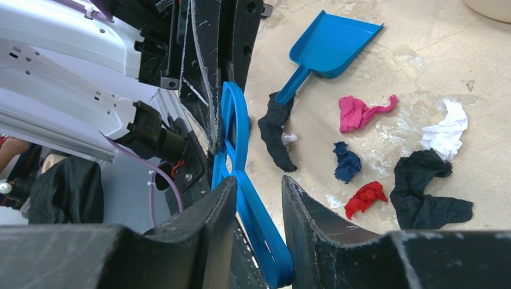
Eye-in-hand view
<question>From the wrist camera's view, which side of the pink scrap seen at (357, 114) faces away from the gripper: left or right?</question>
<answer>right</answer>
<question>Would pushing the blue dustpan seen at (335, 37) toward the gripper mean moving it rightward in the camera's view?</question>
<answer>no</answer>
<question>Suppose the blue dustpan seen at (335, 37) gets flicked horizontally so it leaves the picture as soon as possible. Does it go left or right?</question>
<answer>right</answer>
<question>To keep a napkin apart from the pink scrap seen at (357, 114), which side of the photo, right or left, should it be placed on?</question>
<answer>left</answer>
